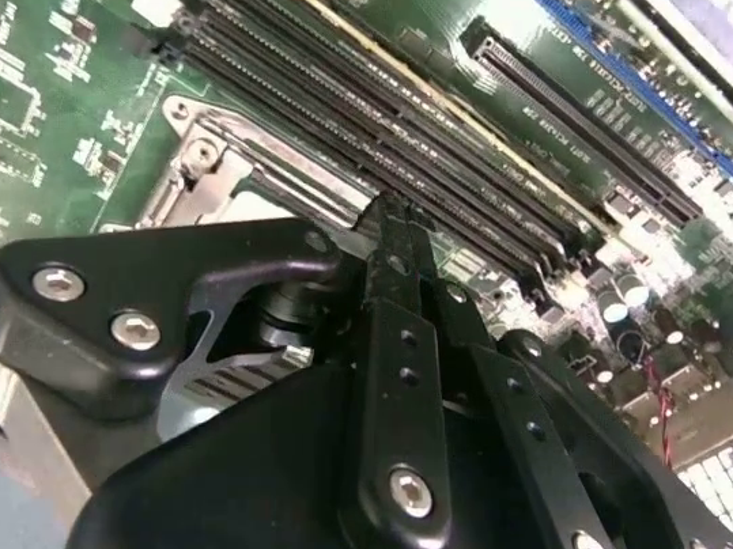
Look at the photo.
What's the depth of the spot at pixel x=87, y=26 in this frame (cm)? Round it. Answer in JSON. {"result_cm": 15}
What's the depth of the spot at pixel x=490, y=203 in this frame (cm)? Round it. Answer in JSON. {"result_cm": 18}
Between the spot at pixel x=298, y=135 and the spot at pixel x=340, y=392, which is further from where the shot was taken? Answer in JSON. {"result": "spot at pixel x=298, y=135"}
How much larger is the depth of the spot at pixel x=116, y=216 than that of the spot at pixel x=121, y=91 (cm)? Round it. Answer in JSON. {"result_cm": 3}
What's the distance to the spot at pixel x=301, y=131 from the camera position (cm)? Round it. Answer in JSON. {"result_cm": 16}
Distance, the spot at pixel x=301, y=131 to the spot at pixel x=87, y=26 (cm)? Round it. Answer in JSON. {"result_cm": 7}
